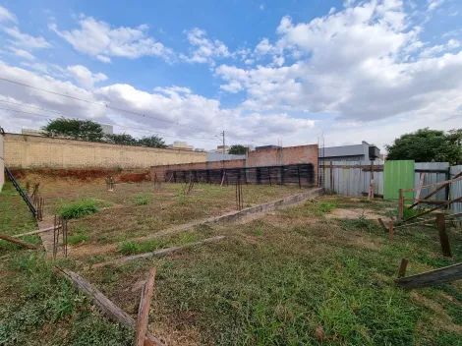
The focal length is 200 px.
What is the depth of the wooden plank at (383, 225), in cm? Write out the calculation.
Edges: (377, 218), (388, 231)
True span ≈ 38.6 cm
Apparent span = sqrt((388 - 377)^2 + (231 - 218)^2) = 17 px
Distance = focal length * true span / apparent span = 200 * 38.6 / 17 = 454.1 cm
